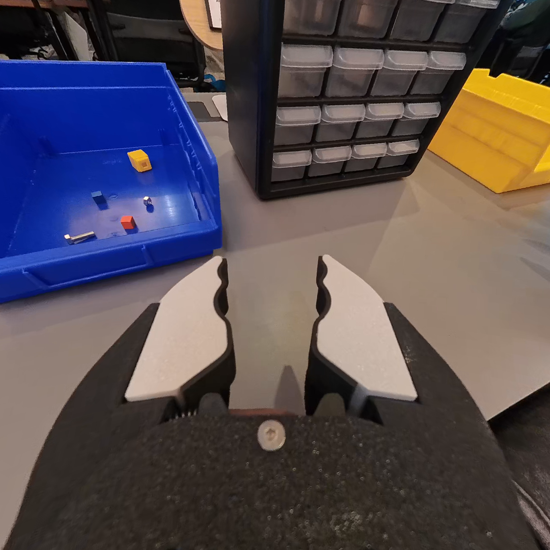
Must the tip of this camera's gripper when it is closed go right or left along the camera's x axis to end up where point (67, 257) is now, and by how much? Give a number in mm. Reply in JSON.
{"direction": "left", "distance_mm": 150}

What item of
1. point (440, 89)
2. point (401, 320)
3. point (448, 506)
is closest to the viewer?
point (448, 506)

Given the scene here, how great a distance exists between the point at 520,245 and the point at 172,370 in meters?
0.429

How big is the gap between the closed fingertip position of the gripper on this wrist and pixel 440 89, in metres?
0.341

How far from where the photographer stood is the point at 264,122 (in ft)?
0.769

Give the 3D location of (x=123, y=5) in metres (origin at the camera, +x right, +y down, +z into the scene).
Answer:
(-0.752, -1.338, 1.144)

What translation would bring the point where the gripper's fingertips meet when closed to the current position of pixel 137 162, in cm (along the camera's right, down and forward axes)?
(-18.7, -14.3, 17.1)

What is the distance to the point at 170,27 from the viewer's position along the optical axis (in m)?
1.242

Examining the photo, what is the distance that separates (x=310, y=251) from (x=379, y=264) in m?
0.079

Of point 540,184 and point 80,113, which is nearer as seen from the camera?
point 80,113

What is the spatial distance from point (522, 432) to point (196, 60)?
1.955m

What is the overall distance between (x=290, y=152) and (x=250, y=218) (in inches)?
3.64

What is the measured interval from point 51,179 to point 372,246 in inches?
16.39

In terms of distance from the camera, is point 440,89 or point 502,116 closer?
point 440,89

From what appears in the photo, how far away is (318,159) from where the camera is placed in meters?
0.293

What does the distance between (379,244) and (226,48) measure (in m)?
0.303

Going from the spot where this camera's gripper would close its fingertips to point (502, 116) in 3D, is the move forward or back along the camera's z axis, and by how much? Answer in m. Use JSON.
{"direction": "forward", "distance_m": 0.200}

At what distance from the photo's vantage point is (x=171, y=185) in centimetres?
31.6

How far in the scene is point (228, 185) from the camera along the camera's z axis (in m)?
0.332

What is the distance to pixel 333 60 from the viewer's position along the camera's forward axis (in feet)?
0.726

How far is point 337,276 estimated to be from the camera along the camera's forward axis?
10.6 cm

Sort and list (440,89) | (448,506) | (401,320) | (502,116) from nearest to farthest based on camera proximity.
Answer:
(448,506) < (401,320) < (440,89) < (502,116)

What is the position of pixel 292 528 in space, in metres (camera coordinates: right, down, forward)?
(0.003, 0.041, 0.038)

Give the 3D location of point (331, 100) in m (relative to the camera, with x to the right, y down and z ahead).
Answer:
(0.061, -0.189, 0.251)

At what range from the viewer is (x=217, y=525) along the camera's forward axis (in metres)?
0.038

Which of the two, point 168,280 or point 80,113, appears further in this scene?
point 80,113

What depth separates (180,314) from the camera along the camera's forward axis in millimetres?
86
